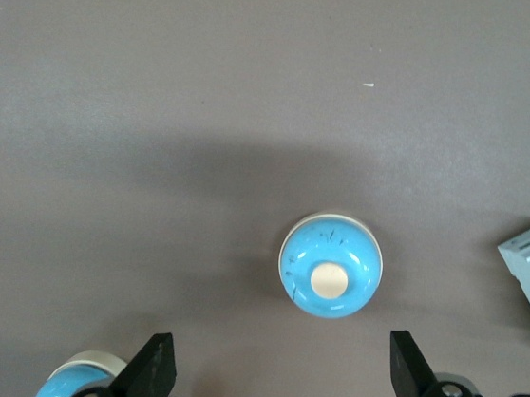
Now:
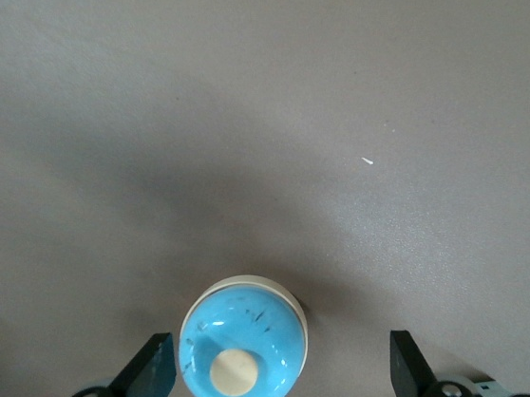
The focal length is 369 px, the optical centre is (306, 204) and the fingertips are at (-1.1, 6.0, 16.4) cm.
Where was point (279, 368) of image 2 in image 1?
[362, 267]
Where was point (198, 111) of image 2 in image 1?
[222, 104]
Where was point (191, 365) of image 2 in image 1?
[296, 289]
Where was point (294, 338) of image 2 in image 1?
[365, 243]
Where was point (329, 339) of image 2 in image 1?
[395, 238]
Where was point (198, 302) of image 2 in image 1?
[283, 247]
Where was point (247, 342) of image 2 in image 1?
[330, 256]
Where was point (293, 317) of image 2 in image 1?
[358, 228]
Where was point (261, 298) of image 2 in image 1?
[327, 222]
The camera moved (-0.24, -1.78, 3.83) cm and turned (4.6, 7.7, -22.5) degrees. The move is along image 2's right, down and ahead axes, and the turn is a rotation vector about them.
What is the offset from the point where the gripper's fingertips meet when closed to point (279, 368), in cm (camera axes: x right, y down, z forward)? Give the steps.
Same point in image 1: (362, 267)
Lens distortion: small
Without the rotation = (362, 267) rotated by (-4.6, -7.7, 22.5) degrees = (279, 304)
Parallax in y = 304 - 368 = -64 px
Pixels from centre = 304 - 204 = 100 px
Depth = (focal length × move down - pixels from centre × move ahead) / parallax = (369 × (-1.78) - 100 × 3.83) / (-64) = (-656.82 - 383) / (-64) = -1039.82 / (-64) = 16.2 cm
Right of the camera = (x - centre x) × depth / focal length = (279 - 306) × 16.2 / 369 = -1.2 cm
Down from the camera = (y - centre y) × depth / focal length = (368 - 204) × 16.2 / 369 = 7.2 cm
Offset = (right, down, depth) - fingertips = (-1.2, 7.2, 16.2) - (-1.1, 6.0, 16.4) = (-0.1, 1.2, -0.2) cm
Between the fingers? maybe
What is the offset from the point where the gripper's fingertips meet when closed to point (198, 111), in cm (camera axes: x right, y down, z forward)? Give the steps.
Same point in image 1: (222, 104)
Lens distortion: small
Without the rotation = (222, 104) rotated by (-4.6, -7.7, 22.5) degrees = (212, 98)
Parallax in x = 212 - 198 = 14 px
Pixels from centre = 212 - 306 = -94 px
Depth = (focal length × move right - pixels from centre × move ahead) / parallax = (369 × (-0.24) - (-94) × 3.83) / 14 = (-88.56 - (-360.02)) / 14 = 271.46 / 14 = 19.4 cm
Right of the camera = (x - centre x) × depth / focal length = (198 - 306) × 19.4 / 369 = -5.7 cm
Down from the camera = (y - centre y) × depth / focal length = (111 - 204) × 19.4 / 369 = -4.9 cm
Offset = (right, down, depth) - fingertips = (-5.7, -4.9, 19.4) - (-1.1, 6.0, 16.4) = (-4.6, -10.9, 3.0) cm
Between the fingers? no
